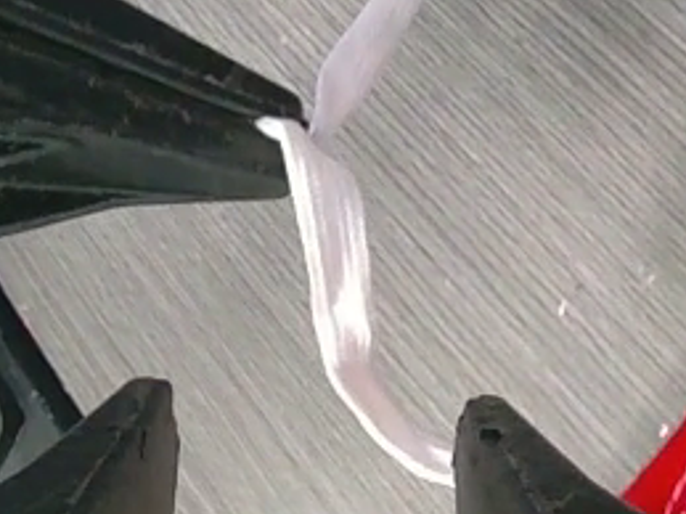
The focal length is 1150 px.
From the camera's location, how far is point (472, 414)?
13.0 centimetres

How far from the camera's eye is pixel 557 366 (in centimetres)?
26.2

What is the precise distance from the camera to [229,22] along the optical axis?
324 millimetres

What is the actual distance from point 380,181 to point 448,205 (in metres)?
0.023

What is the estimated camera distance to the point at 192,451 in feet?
1.198

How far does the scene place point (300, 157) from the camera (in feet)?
0.554

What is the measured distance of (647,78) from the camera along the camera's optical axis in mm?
237

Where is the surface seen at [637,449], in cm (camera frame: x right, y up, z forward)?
(6.4, -4.2, 25.1)

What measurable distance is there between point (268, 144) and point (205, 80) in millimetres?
14

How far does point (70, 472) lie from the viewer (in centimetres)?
10.5

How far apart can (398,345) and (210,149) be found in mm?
137

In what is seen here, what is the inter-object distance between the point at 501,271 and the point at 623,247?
0.033 metres

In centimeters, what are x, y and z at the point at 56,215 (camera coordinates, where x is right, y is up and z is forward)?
(-4.6, 0.7, 18.6)

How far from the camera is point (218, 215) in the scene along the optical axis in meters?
0.339

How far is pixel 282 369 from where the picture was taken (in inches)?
12.97

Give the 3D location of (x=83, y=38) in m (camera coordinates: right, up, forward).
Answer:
(-0.035, 0.029, 0.155)
